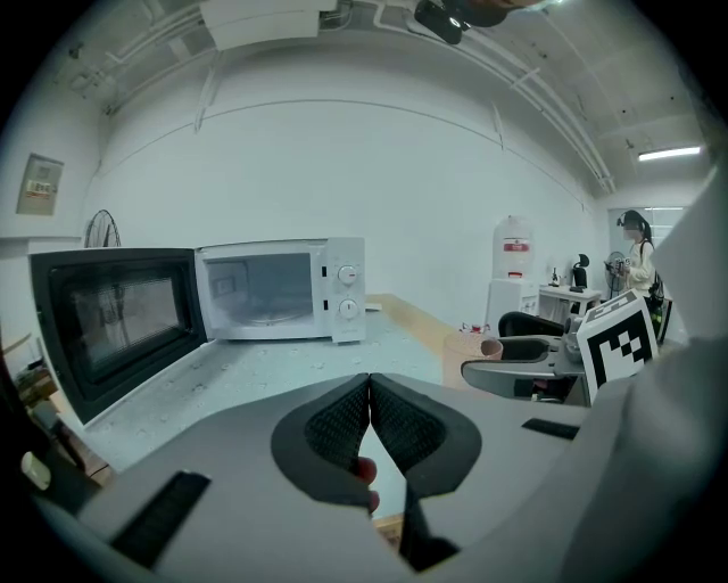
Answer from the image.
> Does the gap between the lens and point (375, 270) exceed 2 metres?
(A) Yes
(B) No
B
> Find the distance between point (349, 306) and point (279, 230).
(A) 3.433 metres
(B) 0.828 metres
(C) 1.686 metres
B
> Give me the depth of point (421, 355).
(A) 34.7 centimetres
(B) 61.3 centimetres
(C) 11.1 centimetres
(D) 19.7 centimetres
A
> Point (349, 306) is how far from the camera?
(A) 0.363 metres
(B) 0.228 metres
A
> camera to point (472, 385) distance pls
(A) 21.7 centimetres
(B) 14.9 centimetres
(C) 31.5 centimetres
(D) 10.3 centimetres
B
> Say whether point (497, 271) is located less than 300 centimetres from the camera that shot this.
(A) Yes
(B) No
A
